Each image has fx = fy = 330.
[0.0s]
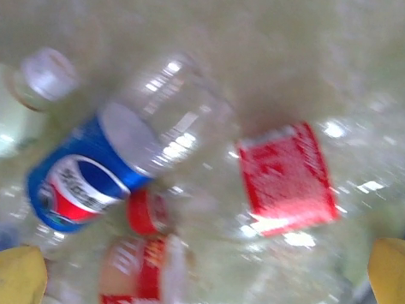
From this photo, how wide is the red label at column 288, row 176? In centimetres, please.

About 4.6 cm.

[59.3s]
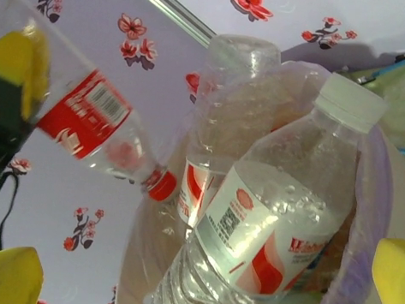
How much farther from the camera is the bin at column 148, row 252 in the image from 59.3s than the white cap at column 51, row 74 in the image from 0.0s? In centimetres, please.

12.0 cm.

